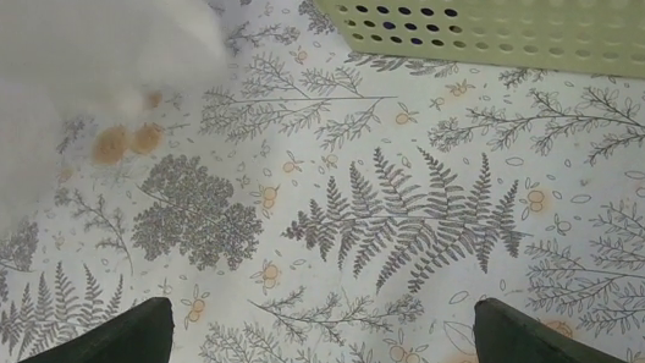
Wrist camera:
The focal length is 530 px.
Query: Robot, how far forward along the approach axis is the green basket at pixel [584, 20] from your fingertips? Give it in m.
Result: 0.189 m from the fingertips.
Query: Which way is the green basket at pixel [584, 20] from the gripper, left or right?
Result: For the green basket at pixel [584, 20], it's right.
